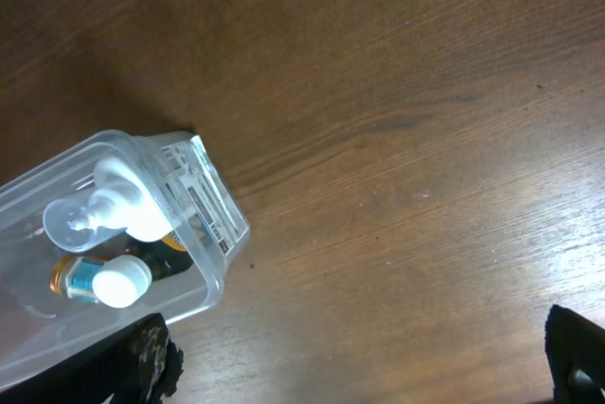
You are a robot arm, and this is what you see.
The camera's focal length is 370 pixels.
The gap between the jaw tips and the white printed label at pixel 202,195 is about 21.4 centimeters.
